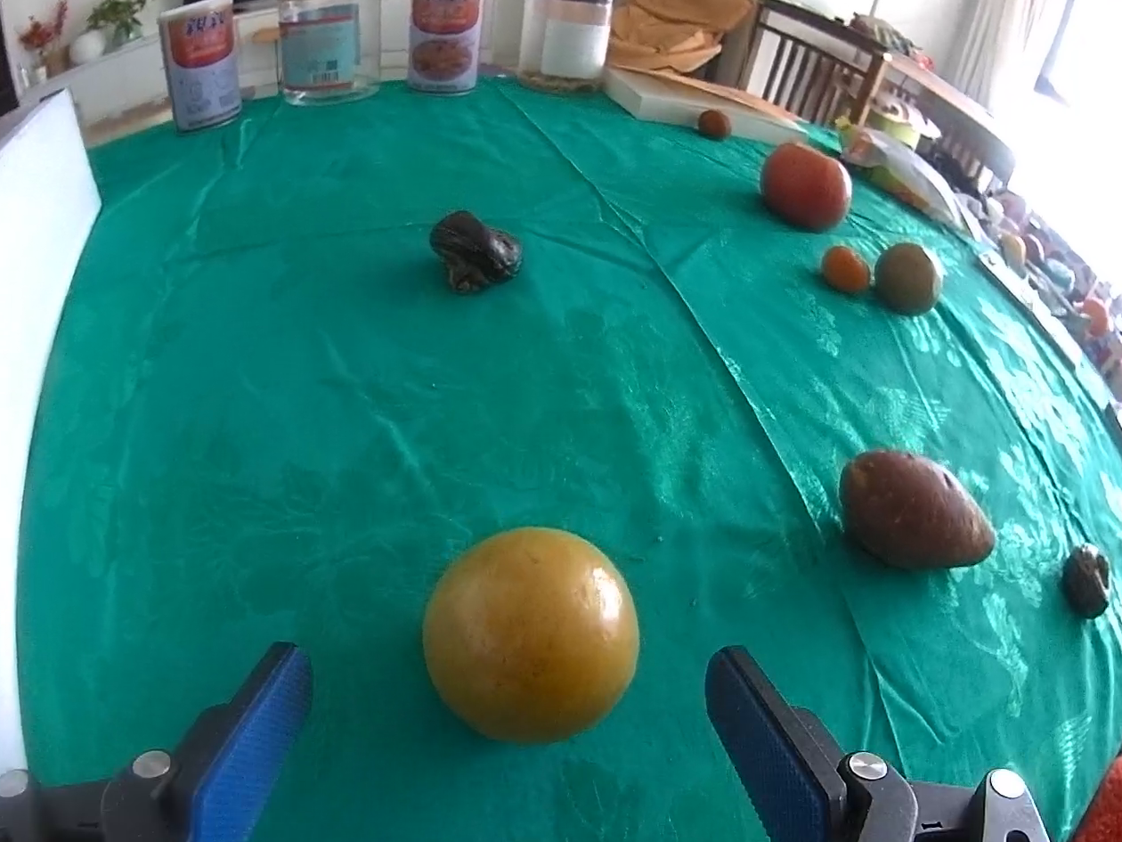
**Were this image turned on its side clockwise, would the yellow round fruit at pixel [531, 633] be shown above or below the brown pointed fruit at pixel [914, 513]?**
above

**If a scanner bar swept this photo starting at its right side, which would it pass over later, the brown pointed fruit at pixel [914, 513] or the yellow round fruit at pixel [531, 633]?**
the yellow round fruit

